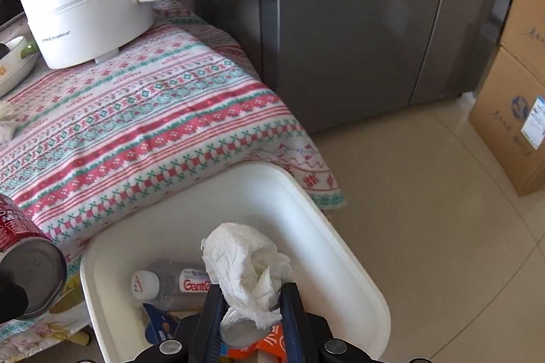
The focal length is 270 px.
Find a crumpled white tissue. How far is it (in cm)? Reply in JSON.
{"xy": [249, 263], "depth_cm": 11.0}
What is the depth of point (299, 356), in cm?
7.4
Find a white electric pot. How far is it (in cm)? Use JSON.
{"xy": [90, 20], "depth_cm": 29.3}
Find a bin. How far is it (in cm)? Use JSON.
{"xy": [330, 232], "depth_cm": 24.0}
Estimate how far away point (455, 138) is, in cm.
64.7
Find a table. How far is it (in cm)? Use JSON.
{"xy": [160, 116], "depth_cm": 26.5}
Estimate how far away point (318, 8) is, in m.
0.362
